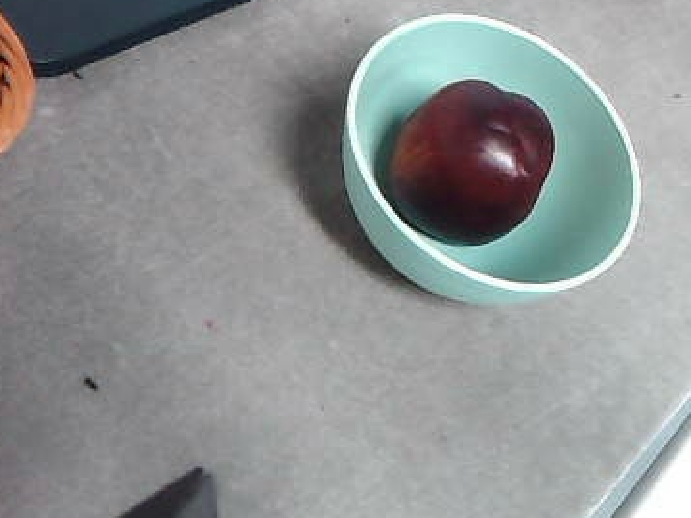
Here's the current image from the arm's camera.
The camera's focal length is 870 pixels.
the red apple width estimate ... 58 mm.
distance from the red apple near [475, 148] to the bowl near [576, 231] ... 64 mm.
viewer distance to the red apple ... 315 mm.
